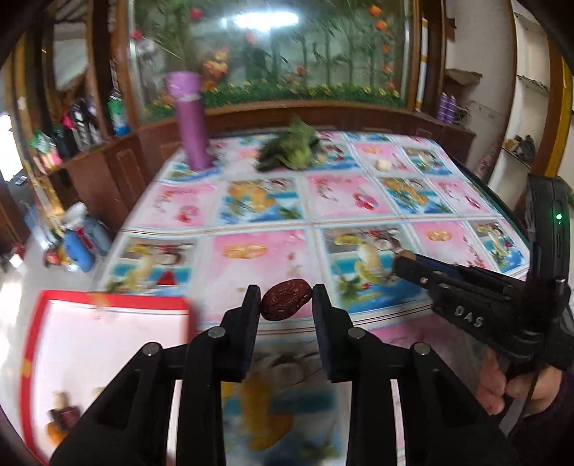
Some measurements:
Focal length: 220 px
Q: Estimate depth: the red date located at [286, 299]. Answer in metres. Reply in plain English.
A: The camera sees the red date located at [286, 299] at a depth of 0.113 m.
Q: how far away is the tablecloth located at [359, 201] from the camera in this shot
Answer in metres. Reply in plain English.
A: From where the picture was taken, the tablecloth located at [359, 201] is about 0.343 m away.
Q: I'd like to know the distance between the red date located at [286, 299] and the red box located at [108, 297]. Answer in metres. Reply in plain English.
A: Measured point to point, the red date located at [286, 299] and the red box located at [108, 297] are 0.198 m apart.
